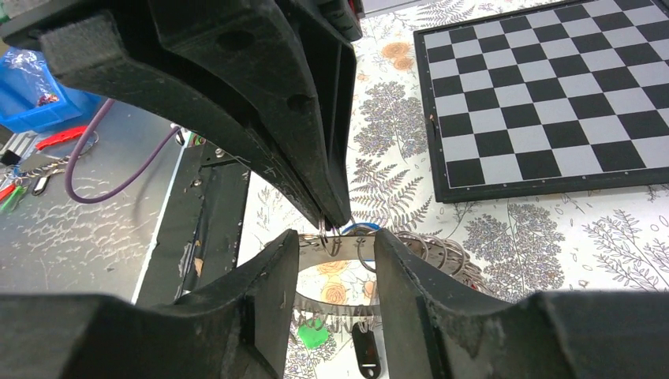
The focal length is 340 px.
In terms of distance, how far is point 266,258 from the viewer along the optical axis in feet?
0.347

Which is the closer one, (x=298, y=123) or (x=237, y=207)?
(x=298, y=123)

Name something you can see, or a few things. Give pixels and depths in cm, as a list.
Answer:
- green key [315, 335]: 32.3 cm
- black key [368, 355]: 30.1 cm
- blue bin [31, 87]: 66.9 cm

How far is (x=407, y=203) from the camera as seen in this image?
383 millimetres

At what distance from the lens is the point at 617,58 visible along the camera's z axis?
39.7 cm

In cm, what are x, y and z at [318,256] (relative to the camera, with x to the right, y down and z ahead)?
(-1.0, 3.1, 17.1)

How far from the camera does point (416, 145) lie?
1.401ft

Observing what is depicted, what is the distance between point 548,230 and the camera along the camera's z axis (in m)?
0.327

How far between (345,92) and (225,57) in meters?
0.080

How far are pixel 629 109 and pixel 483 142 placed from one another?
15.0 centimetres

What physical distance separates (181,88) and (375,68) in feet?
1.604

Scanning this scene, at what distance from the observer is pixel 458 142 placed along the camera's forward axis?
0.387m

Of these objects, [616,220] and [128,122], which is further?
[128,122]

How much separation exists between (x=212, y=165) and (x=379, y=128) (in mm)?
246

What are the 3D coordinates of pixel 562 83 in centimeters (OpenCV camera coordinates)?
(26.4, -12.9, 39.8)

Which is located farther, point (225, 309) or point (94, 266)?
point (94, 266)

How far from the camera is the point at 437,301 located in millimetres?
72

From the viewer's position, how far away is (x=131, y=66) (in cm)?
7.2
